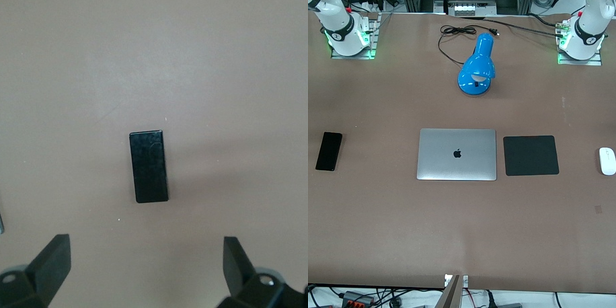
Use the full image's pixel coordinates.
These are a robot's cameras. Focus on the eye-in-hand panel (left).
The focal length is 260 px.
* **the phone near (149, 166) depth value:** 0.567 m.
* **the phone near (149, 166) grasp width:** 0.070 m.
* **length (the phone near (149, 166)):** 0.158 m.
